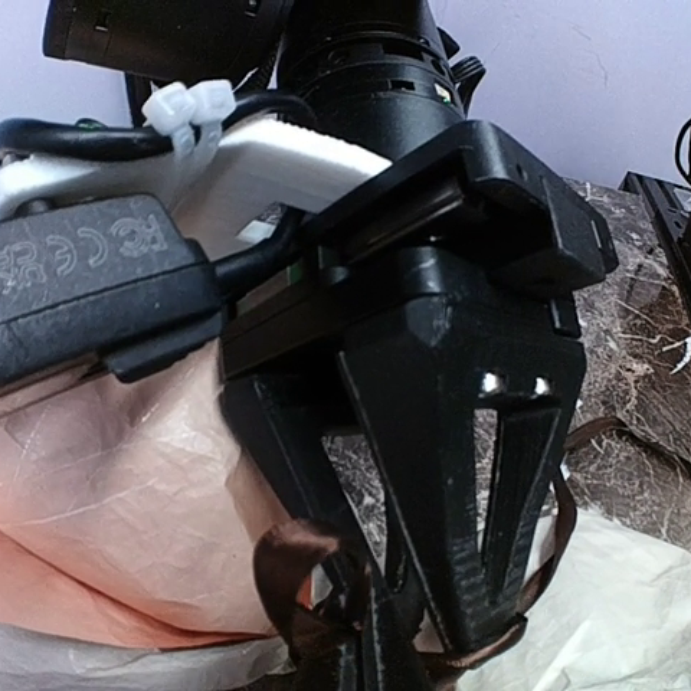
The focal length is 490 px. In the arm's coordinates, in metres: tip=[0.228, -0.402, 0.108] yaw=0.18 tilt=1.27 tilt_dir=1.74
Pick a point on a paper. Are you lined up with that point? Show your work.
Paper: pixel (631, 615)
Going straight down, the gripper lands at: (357, 686)
Error right in the image ≈ 0.077 m
Error up in the image ≈ -0.001 m
Image right, in the arm's axes = (cos(yaw), sin(yaw)) = (cos(0.18), sin(0.18)) = (0.984, 0.179)
Image up, in the arm's axes = (-sin(yaw), cos(yaw)) = (-0.179, 0.984)
Move = error right × image right + error up × image up = 0.077 × (0.984, 0.179) + (-0.001) × (-0.179, 0.984) = (0.076, 0.013) m
New position = tip + move = (0.228, -0.402) + (0.076, 0.013) = (0.304, -0.389) m
Length of the move = √(0.076² + 0.013²) = 0.077 m
Lined up (within 0.02 m)? 0.077 ≥ 0.02, so no
